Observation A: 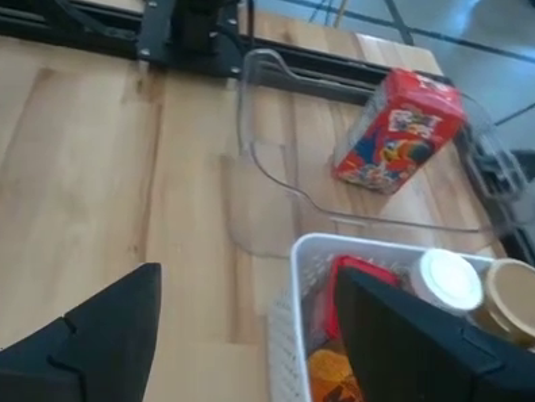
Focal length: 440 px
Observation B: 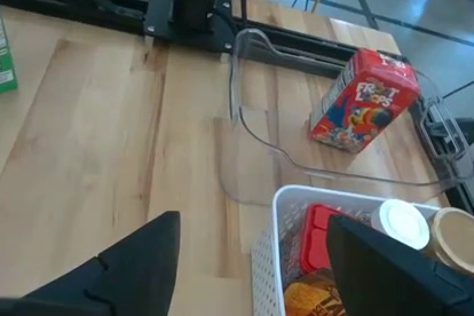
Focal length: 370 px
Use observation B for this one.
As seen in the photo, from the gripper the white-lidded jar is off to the right.
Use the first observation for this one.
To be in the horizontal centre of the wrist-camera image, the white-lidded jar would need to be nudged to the left.
